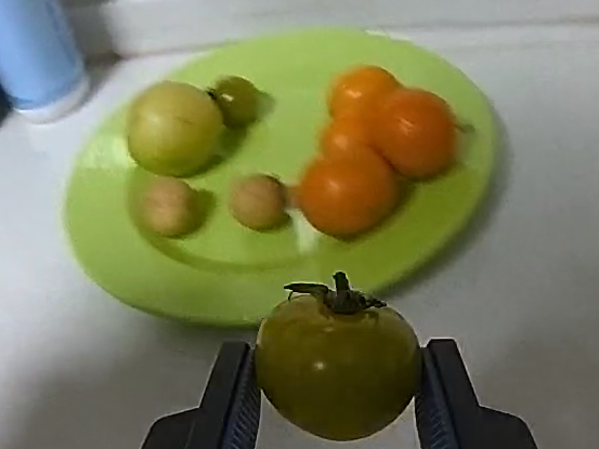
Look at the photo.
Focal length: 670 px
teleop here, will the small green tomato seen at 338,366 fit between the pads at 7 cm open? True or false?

True

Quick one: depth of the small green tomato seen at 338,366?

About 10.8 cm

